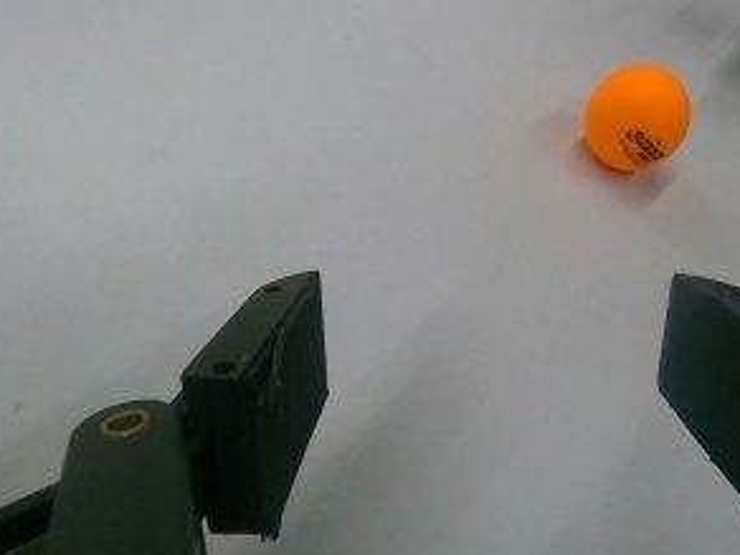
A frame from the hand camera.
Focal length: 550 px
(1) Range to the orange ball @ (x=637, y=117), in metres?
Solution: It's 0.203 metres away.
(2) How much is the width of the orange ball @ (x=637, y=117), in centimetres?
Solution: It's about 3.9 centimetres across.
